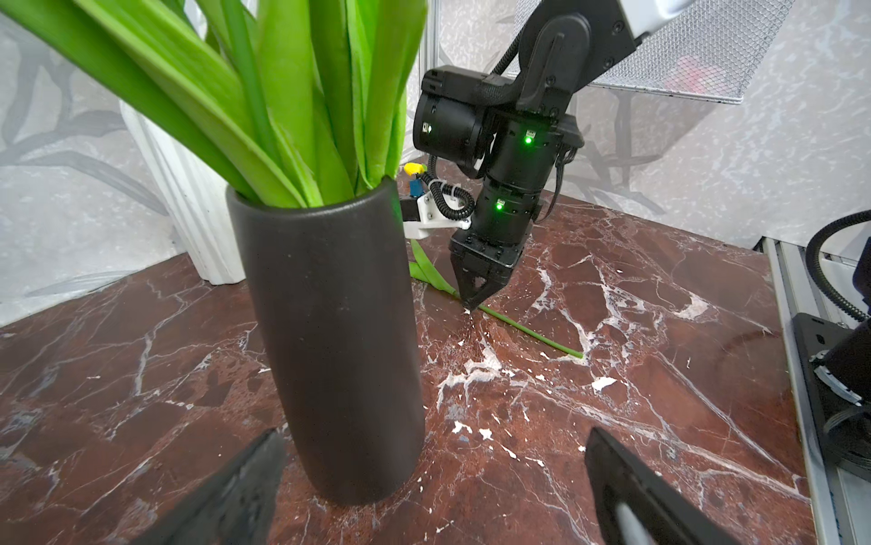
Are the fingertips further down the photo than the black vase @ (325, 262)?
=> Yes.
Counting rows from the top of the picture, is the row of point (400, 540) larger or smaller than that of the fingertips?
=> The row number is larger for point (400, 540).
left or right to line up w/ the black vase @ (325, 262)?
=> Hmm, left.
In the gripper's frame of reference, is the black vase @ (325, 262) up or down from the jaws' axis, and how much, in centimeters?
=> Move 3.9cm up.
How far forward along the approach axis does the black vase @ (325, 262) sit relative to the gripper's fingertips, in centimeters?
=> About 4.4cm along the axis.
